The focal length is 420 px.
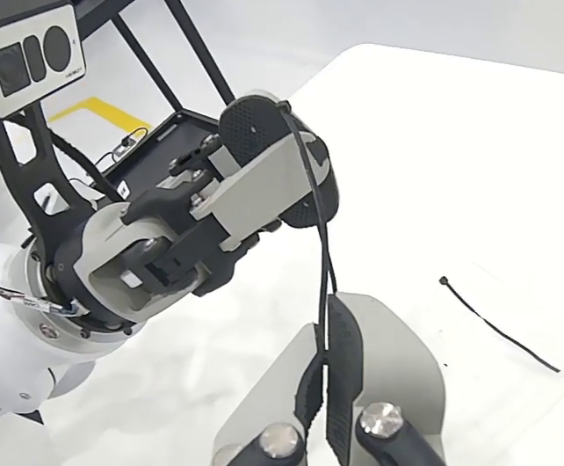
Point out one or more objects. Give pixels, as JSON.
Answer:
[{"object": "strap", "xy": [322, 260]}]

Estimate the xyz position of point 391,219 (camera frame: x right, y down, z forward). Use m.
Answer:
(0.096, -0.008, 0.382)

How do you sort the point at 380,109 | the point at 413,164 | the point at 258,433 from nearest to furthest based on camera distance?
the point at 258,433 → the point at 413,164 → the point at 380,109

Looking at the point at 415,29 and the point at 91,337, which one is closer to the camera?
the point at 91,337

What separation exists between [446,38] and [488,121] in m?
1.676

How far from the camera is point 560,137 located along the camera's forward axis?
36.4 centimetres

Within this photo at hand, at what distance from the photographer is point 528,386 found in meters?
0.238

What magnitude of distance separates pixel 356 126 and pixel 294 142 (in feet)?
1.157

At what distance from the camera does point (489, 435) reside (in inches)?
9.04

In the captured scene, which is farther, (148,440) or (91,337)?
(148,440)

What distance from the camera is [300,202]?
7.13 inches

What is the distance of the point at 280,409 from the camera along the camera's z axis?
0.089 meters

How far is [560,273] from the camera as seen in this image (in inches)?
10.93

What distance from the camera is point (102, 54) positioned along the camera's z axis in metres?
3.429

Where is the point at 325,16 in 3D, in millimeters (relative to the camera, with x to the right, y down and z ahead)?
(232, -1179, 2511)

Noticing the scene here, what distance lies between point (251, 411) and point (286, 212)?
0.104m

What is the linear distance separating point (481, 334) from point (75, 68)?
0.281 m

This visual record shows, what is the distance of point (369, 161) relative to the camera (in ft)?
1.466
